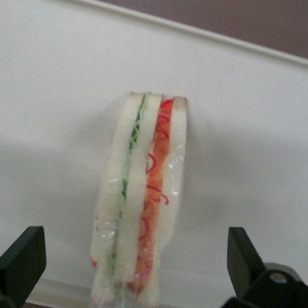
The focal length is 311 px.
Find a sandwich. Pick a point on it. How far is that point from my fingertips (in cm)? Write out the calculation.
Where the fingertips would meet: at (139, 231), depth ≈ 16.3 cm
Sandwich: at (140, 191), depth ≈ 20.0 cm
Ahead = object depth - fingertip depth = 20.0 - 16.3 = 3.7 cm
Right of the fingertips ≈ -0.2 cm
Down from the fingertips ≈ -1.4 cm
Total distance = sqrt(ahead^2 + right^2 + down^2) = sqrt(3.7^2 + (-0.2)^2 + (-1.4)^2) = 4.0 cm
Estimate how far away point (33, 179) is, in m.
0.264
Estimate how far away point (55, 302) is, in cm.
28.8
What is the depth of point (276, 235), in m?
0.279
